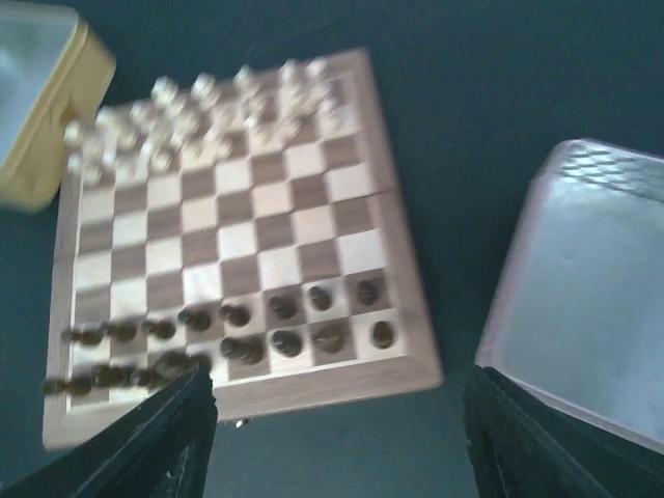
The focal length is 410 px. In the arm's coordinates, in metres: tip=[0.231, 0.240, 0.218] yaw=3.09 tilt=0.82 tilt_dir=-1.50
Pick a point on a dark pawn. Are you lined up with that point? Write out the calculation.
Dark pawn: at (286, 342)
Going straight down, the gripper lands at: (373, 399)
Gap right in the picture ~ -0.056 m
Gap up in the picture ~ 0.036 m
Picture right, in the arm's axes = (cos(yaw), sin(yaw)) = (cos(3.09), sin(3.09)) = (-0.999, 0.052)
Picture up, in the arm's axes = (-sin(yaw), cos(yaw)) = (-0.052, -0.999)
Move = gap right * picture right + gap up * picture up = -0.056 * (-0.999, 0.052) + 0.036 * (-0.052, -0.999) = (0.054, -0.039) m
Target = tip + move = (0.231, 0.240) + (0.054, -0.039) = (0.285, 0.201) m
Distance to move = sqrt(0.054**2 + (-0.039)**2) = 0.067 m
Lined up (within 0.02 m)? 0.067 >= 0.02, so no
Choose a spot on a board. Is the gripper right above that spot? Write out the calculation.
Board: at (243, 220)
Going straight down, the gripper lands at: (373, 399)
Gap right in the picture ~ -0.097 m
Gap up in the picture ~ 0.133 m
Picture right, in the arm's axes = (cos(yaw), sin(yaw)) = (cos(3.09), sin(3.09)) = (-0.999, 0.052)
Picture up, in the arm's axes = (-sin(yaw), cos(yaw)) = (-0.052, -0.999)
Move = gap right * picture right + gap up * picture up = -0.097 * (-0.999, 0.052) + 0.133 * (-0.052, -0.999) = (0.090, -0.138) m
Target = tip + move = (0.231, 0.240) + (0.090, -0.138) = (0.321, 0.102) m
Distance to move = sqrt(0.090**2 + (-0.138)**2) = 0.165 m
Lined up (within 0.02 m)? 0.165 >= 0.02, so no
